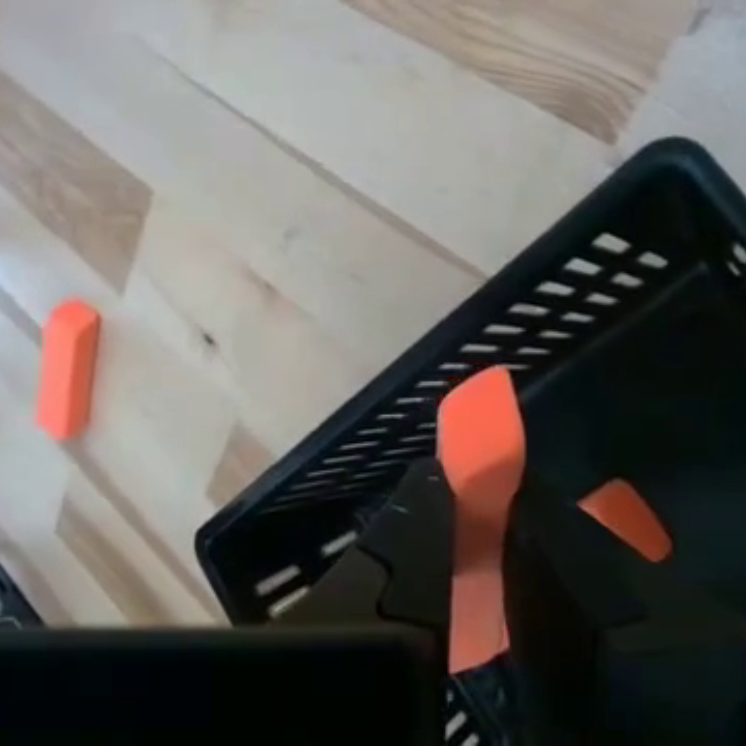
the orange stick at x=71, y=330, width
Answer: around 2.3 centimetres
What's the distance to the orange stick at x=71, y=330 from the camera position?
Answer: around 27.5 centimetres
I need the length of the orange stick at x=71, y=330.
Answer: around 6.0 centimetres
